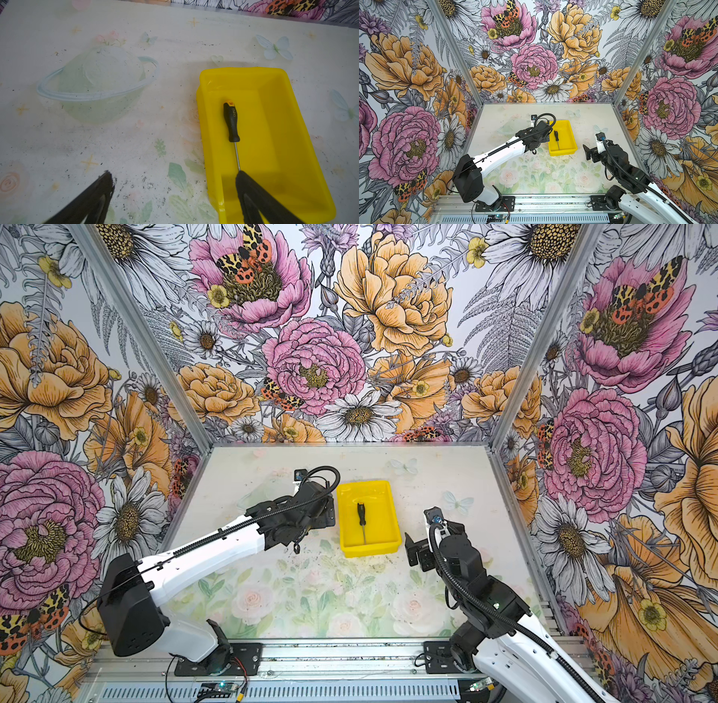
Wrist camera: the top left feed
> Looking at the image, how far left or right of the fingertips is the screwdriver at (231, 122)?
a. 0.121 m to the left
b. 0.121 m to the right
b. 0.121 m to the right
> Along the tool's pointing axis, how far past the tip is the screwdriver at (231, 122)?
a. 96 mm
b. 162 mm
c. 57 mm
b. 162 mm
